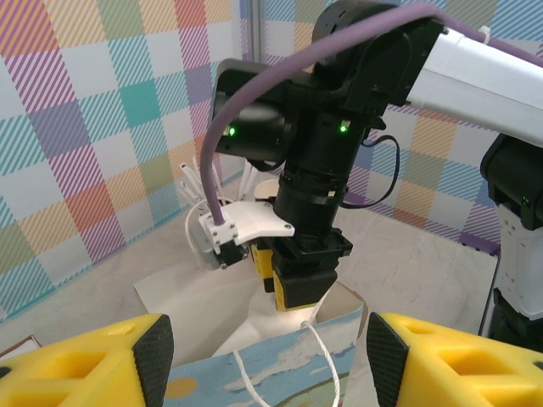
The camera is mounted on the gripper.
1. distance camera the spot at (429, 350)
Approx. 2.7 inches.
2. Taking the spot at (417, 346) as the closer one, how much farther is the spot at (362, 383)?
Approx. 17.7 inches.
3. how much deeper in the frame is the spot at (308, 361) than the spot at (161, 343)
Approx. 10.0 inches.
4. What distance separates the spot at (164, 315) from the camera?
Approx. 3.5 inches.
